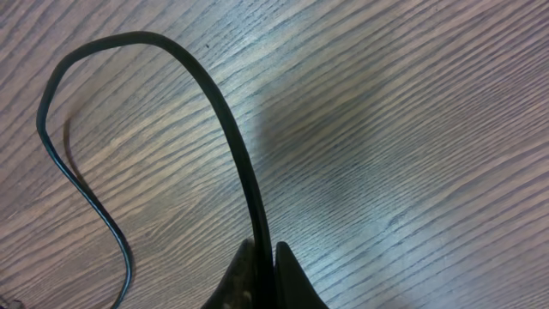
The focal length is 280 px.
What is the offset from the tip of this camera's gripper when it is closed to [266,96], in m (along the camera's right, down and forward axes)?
(-0.004, -0.074, 0.098)

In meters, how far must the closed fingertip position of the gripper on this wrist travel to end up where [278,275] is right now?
0.021

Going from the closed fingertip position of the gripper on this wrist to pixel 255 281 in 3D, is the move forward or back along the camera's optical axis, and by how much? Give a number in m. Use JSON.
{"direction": "back", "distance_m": 0.020}

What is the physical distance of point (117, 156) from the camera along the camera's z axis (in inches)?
8.28

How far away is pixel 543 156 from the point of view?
7.63 inches

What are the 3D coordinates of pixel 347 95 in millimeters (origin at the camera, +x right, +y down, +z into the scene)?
(52, -40, 190)

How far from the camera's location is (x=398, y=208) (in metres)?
0.209

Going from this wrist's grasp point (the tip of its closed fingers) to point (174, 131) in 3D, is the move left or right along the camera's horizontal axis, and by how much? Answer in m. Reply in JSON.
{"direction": "left", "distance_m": 0.071}

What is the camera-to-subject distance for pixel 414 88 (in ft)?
0.613

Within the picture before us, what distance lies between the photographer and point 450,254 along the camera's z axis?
217 millimetres

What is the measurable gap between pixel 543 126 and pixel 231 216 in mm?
230

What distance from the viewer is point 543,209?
0.204m

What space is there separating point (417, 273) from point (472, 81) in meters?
0.151

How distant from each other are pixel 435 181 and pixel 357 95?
8.7 centimetres

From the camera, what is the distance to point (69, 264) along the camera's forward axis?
0.237 metres

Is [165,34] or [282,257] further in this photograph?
[165,34]

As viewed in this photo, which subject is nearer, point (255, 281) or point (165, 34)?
point (255, 281)

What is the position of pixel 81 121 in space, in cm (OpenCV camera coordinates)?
(-14.1, -2.4, 20.5)

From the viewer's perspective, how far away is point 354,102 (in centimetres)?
19.1

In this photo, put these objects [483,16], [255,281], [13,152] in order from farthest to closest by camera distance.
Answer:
[13,152] → [483,16] → [255,281]

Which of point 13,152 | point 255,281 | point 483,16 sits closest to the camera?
point 255,281

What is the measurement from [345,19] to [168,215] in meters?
0.192

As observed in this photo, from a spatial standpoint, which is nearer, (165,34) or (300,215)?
(165,34)

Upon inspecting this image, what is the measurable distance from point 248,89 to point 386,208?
135 millimetres

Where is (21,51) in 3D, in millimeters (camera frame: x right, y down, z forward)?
(-176, -72, 194)

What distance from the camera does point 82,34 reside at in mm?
189

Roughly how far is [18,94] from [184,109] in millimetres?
124
